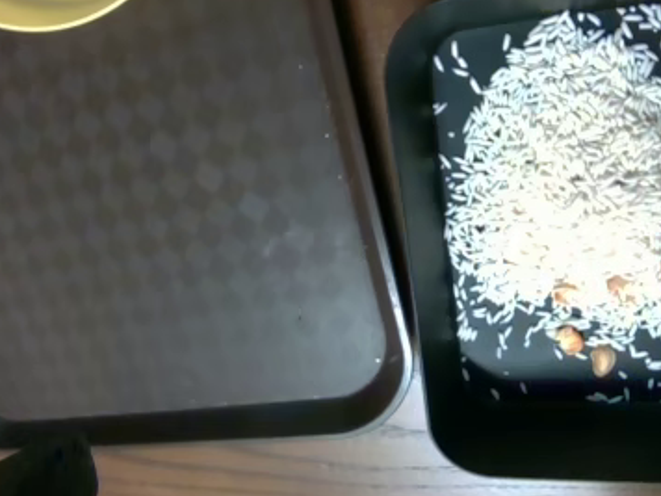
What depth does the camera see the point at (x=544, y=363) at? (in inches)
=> 10.3 inches
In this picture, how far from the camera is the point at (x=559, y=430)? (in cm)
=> 26.1 centimeters
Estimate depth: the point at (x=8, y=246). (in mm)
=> 331 millimeters
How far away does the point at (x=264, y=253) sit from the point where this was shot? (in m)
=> 0.285 meters
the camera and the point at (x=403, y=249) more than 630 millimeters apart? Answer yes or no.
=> No
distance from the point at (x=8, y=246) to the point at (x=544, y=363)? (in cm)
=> 27.8 centimeters
